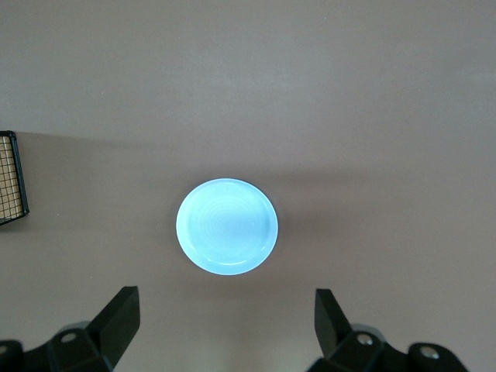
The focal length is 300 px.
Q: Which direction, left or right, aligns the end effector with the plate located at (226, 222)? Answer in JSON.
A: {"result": "left"}
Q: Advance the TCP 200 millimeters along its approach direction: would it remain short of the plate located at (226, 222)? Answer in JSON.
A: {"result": true}
